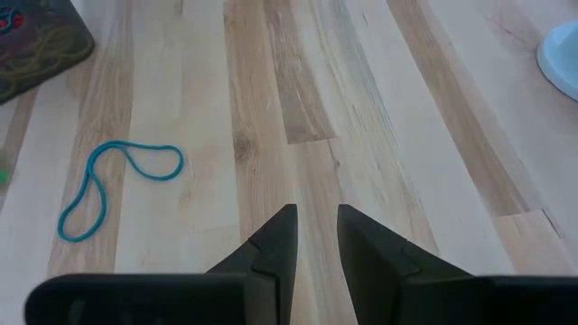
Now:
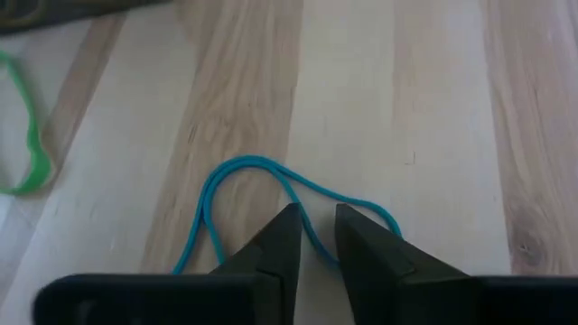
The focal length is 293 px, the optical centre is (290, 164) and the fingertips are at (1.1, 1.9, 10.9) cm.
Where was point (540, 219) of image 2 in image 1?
[248, 132]
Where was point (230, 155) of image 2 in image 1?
[100, 143]
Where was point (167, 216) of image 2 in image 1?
[72, 180]
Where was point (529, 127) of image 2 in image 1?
[246, 96]
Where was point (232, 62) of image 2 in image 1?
[98, 103]
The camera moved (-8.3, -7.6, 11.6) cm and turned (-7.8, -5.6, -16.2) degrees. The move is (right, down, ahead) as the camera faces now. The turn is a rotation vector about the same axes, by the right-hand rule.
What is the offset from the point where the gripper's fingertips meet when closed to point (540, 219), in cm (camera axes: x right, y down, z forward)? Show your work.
Same point in image 1: (248, 132)
Lens distortion: small
With the camera's turn undone = (248, 132) rotated by (7.8, 5.6, 16.2) degrees = (292, 85)
Parallax in x = 292 - 540 = -248 px
Pixels from centre = 292 - 290 = 2 px
Depth = (focal length * move right - pixels from centre * move ahead) / parallax = (293 * (-8.3) - 2 * 11.6) / (-248) = (-2431.9 - 23.2) / (-248) = -2455.1 / (-248) = 9.9 cm
Right of the camera = (x - centre x) * depth / focal length = (540 - 290) * 9.9 / 293 = 8.4 cm
Down from the camera = (y - centre y) * depth / focal length = (219 - 164) * 9.9 / 293 = 1.9 cm
From the fingertips = (right, down, depth) - fingertips = (8.4, 1.9, 9.9) - (1.1, 1.9, 10.9) = (7.3, 0.0, -1.0) cm
Would closing now pinch that exact spot? no
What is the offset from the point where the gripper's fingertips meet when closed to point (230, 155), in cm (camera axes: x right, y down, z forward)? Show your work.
Same point in image 1: (100, 143)
Lens distortion: small
With the camera's turn undone = (100, 143) rotated by (7.8, 5.6, 16.2) degrees = (151, 58)
Parallax in y = 58 - 155 = -97 px
Pixels from centre = 58 - 164 = -106 px
Depth = (focal length * move down - pixels from centre * move ahead) / parallax = (293 * (-7.6) - (-106) * 11.6) / (-97) = (-2226.8 - (-1229.6)) / (-97) = -997.2 / (-97) = 10.3 cm
Right of the camera = (x - centre x) * depth / focal length = (230 - 290) * 10.3 / 293 = -2.1 cm
Down from the camera = (y - centre y) * depth / focal length = (155 - 164) * 10.3 / 293 = -0.3 cm
From the fingertips = (right, down, depth) - fingertips = (-2.1, -0.3, 10.3) - (1.1, 1.9, 10.9) = (-3.2, -2.2, -0.6) cm
Would closing now pinch that exact spot? no
